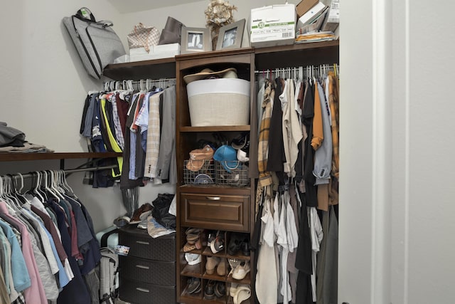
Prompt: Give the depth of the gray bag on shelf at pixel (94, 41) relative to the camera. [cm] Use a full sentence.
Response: The depth of the gray bag on shelf at pixel (94, 41) is 192.5 cm.

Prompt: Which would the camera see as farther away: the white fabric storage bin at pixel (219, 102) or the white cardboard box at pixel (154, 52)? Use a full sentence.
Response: From the camera's viewpoint, the farther of the white fabric storage bin at pixel (219, 102) and the white cardboard box at pixel (154, 52) is the white cardboard box.

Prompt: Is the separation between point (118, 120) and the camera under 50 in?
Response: No.

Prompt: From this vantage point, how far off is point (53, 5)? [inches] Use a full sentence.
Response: The z-distance from the camera to point (53, 5) is 70.5 in.

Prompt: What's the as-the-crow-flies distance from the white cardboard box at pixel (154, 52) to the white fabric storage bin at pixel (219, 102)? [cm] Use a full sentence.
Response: Going straight from the white cardboard box at pixel (154, 52) to the white fabric storage bin at pixel (219, 102) covers 80.7 cm.

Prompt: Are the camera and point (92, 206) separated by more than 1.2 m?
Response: Yes.

